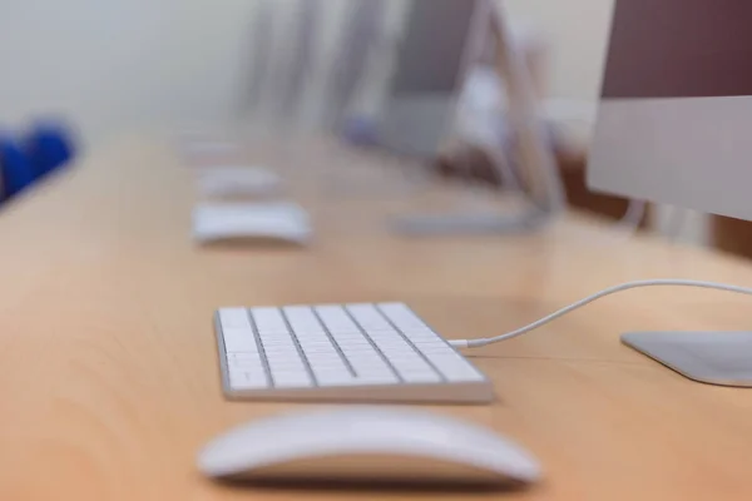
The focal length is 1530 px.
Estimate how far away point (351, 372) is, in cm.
63.8
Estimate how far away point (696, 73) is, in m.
0.74
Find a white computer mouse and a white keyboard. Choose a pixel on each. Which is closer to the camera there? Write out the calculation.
White computer mouse: at (366, 450), depth ~ 52.6 cm
White keyboard: at (341, 356), depth ~ 66.5 cm
Depths: 52.6 < 66.5
Closer: white computer mouse
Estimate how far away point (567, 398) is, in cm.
65.6
